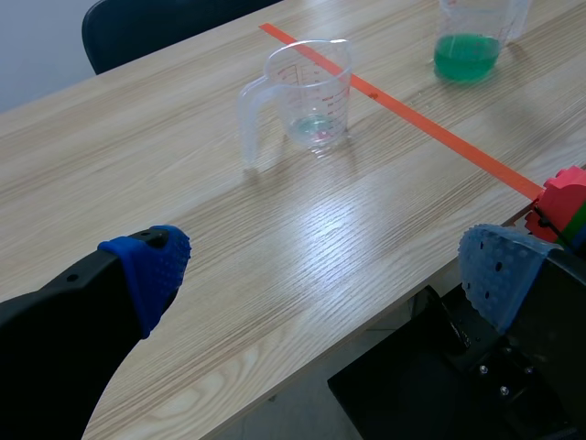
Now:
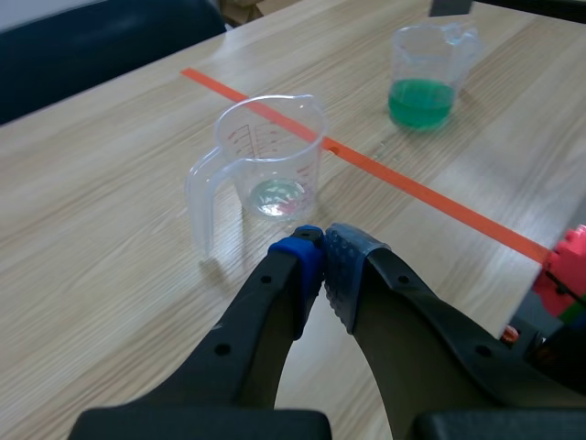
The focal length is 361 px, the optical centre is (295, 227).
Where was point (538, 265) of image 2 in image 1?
[529, 201]
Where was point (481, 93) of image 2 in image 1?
[537, 51]
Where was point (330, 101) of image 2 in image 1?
[384, 54]
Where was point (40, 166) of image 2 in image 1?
[144, 95]
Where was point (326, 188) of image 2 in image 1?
[357, 125]
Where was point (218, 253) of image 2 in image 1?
[259, 165]
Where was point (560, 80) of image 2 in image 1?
out of view
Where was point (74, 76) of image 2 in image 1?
[177, 28]
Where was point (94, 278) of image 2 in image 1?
[170, 172]
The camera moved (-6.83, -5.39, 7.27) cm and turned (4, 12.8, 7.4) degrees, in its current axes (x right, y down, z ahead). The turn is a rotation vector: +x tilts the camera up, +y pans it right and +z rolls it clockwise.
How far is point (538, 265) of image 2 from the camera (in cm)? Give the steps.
Match in image 1: (529, 201)
Lens distortion: small
Without the rotation = (529, 201) rotated by (-4, -12.8, -7.4) degrees = (424, 206)
Disparity in x = 424 - 538 = -114 px
Pixels from centre = 424 - 295 = 129 px
Depth = (focal length * move right - pixels from centre * move ahead) / disparity = (361 * (-6.83) - 129 * 7.27) / (-114) = (-2465.63 - 937.83) / (-114) = -3403.46 / (-114) = 29.9 cm
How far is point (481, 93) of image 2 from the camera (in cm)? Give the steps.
Match in image 1: (537, 51)
Lens distortion: small
Without the rotation = (537, 51) rotated by (-4, -12.8, -7.4) degrees = (410, 77)
Disparity in x = 410 - 481 = -71 px
Pixels from centre = 410 - 295 = 115 px
Depth = (focal length * move right - pixels from centre * move ahead) / disparity = (361 * (-6.83) - 115 * 7.27) / (-71) = (-2465.63 - 836.05) / (-71) = -3301.68 / (-71) = 46.5 cm
